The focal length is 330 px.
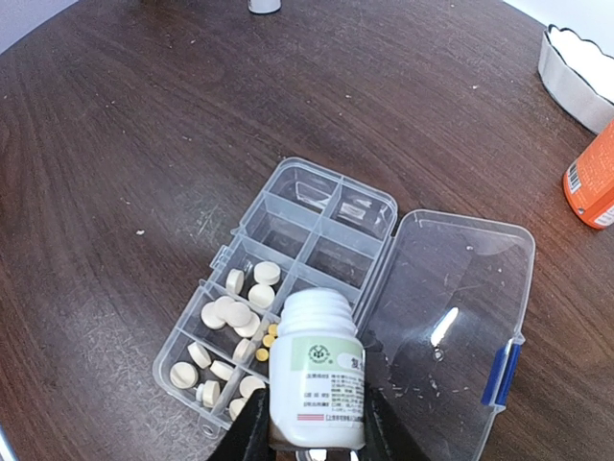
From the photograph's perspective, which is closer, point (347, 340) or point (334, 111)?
point (347, 340)

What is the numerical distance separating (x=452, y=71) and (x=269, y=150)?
17.6 cm

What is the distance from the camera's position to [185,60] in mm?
239

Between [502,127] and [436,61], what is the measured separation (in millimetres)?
84

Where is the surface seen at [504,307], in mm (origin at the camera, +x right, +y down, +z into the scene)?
(101, 42, 148)

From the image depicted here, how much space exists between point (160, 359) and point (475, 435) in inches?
5.82

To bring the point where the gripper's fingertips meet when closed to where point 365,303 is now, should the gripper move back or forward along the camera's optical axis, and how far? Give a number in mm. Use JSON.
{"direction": "forward", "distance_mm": 45}

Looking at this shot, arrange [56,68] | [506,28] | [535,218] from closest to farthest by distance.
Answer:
[535,218] < [56,68] < [506,28]

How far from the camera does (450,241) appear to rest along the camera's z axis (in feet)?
0.54

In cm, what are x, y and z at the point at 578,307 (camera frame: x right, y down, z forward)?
(16.1, 4.8, 14.7)

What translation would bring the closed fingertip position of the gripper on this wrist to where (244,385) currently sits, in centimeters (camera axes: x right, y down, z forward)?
(-3.0, 1.1, 3.2)

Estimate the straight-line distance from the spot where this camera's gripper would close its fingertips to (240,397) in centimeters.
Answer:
4.8

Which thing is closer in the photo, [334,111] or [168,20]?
[334,111]

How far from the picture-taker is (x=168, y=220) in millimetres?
169

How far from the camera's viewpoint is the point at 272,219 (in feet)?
0.51

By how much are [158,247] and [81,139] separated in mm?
127

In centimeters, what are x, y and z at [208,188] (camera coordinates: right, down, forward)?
(-5.9, -2.2, 17.8)

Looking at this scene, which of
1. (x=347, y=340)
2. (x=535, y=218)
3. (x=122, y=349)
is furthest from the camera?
(x=535, y=218)

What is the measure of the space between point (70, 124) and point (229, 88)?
14.0 cm

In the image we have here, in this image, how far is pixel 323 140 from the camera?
19.5cm

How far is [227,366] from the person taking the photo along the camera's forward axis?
0.421 feet

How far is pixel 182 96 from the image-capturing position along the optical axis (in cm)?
21.6

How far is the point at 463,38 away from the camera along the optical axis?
0.884 feet

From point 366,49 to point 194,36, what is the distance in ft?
0.53

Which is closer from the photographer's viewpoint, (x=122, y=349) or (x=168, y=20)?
(x=122, y=349)

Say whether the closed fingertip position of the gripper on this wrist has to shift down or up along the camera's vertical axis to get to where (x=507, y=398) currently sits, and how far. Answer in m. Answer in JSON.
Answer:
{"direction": "down", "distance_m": 0.030}

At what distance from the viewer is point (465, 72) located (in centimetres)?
23.9
